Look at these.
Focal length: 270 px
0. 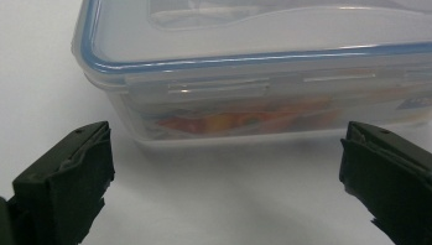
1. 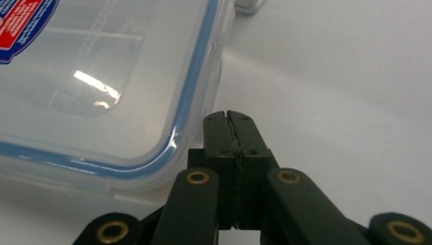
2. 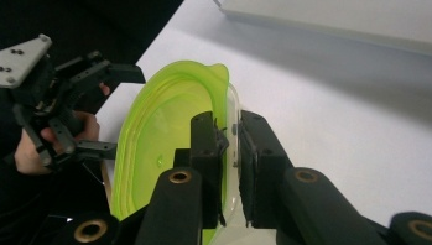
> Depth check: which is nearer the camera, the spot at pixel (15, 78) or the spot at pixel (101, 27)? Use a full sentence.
Looking at the spot at pixel (15, 78) and the spot at pixel (101, 27), what sits nearer the lens is the spot at pixel (15, 78).
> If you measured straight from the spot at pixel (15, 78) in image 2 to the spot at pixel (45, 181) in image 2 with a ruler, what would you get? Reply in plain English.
Straight-line distance, the spot at pixel (15, 78) in image 2 to the spot at pixel (45, 181) in image 2: 196mm.
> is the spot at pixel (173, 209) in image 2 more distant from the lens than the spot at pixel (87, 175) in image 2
no
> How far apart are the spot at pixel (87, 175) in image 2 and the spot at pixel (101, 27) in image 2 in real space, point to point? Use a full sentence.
Between the spot at pixel (87, 175) in image 2 and the spot at pixel (101, 27) in image 2, the distance is 839mm.
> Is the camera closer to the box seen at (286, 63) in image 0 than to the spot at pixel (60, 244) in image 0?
no
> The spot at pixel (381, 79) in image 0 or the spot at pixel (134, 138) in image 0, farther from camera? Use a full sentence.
Comparing the spot at pixel (381, 79) in image 0 with the spot at pixel (134, 138) in image 0, the object at greater depth is the spot at pixel (134, 138) in image 0.
